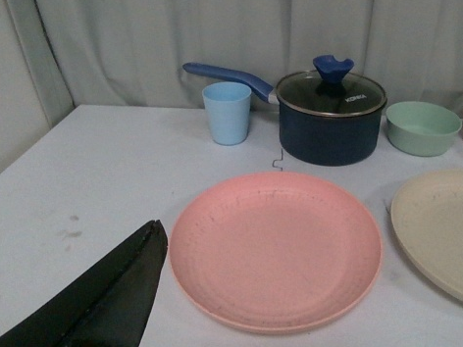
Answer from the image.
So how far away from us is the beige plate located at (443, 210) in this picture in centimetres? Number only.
49.6
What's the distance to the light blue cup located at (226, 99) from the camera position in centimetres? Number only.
64.1
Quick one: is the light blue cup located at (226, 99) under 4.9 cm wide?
Nope
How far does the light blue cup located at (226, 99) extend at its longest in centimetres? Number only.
10.2
